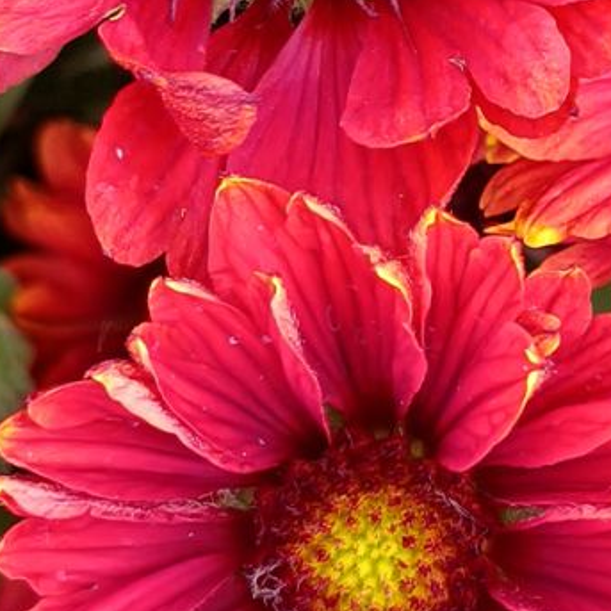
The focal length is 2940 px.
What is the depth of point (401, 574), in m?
0.254
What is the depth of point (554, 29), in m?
0.234
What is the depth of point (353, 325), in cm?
24.9
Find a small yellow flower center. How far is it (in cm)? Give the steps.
Pixel: (371, 554)
Edge pixels: (257, 517), (481, 588)
Apparent size = sqrt((481 - 257)**2 + (588 - 517)**2) = 235 px
Real size ~ 2.0 cm
Depth = focal length * real size / apparent size = 2940 * 2.0 / 235 = 25.0 cm
